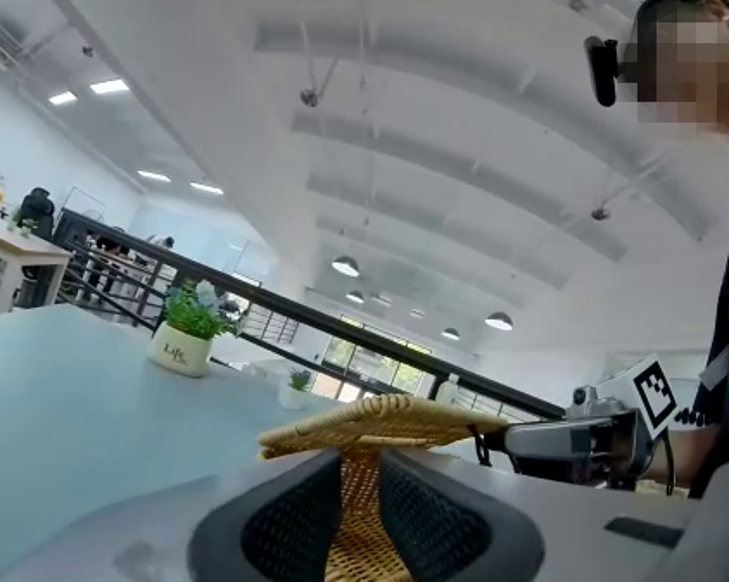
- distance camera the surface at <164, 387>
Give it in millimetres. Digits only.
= 340
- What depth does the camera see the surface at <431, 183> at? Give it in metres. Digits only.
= 3.867
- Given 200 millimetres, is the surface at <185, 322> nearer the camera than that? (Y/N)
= N
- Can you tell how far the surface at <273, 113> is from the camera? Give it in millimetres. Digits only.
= 3312
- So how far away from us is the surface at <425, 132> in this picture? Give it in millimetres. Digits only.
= 3086
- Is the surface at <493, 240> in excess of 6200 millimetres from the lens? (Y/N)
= N
